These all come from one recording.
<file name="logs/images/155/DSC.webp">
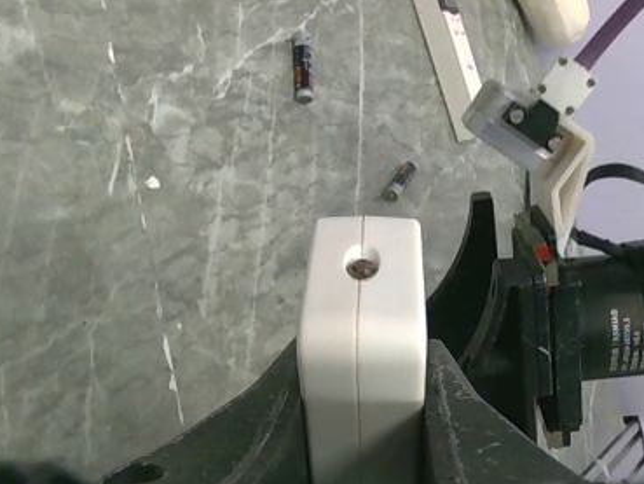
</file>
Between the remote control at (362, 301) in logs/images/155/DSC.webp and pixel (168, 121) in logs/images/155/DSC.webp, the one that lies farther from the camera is pixel (168, 121) in logs/images/155/DSC.webp.
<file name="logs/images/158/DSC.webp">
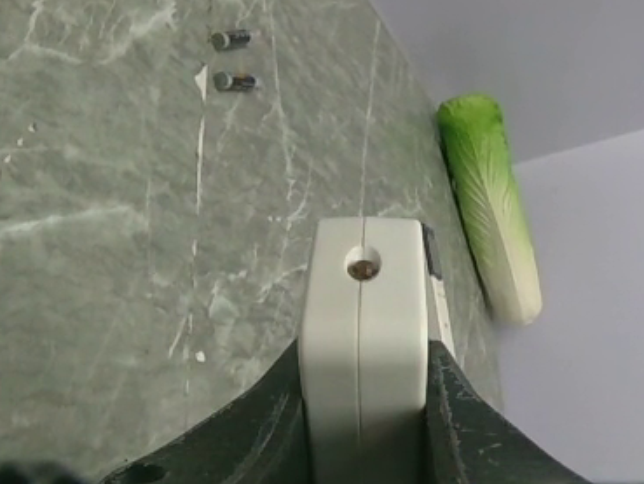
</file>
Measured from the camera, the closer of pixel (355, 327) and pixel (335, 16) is pixel (355, 327).
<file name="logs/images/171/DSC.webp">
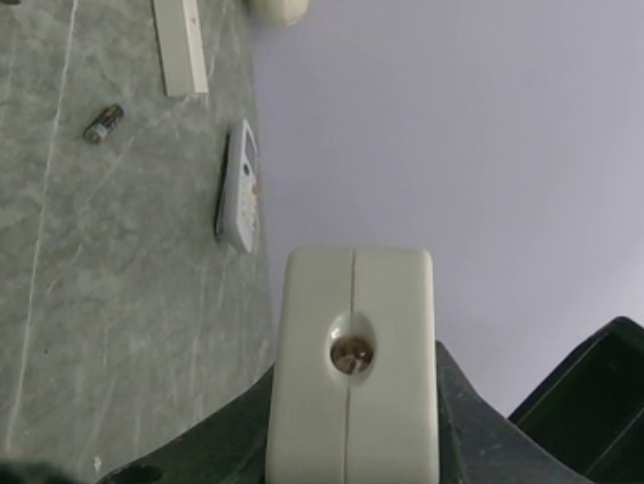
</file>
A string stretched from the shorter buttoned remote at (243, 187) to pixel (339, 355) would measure fifty-six centimetres.
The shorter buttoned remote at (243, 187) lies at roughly sixty-four centimetres from the camera.
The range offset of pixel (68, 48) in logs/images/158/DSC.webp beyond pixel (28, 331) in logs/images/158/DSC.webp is six centimetres.
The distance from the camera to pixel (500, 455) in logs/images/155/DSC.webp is eight centimetres.
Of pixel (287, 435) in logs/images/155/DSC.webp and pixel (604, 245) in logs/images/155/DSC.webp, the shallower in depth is pixel (287, 435) in logs/images/155/DSC.webp.
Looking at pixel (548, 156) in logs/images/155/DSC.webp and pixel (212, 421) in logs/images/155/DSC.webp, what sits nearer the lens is pixel (212, 421) in logs/images/155/DSC.webp.
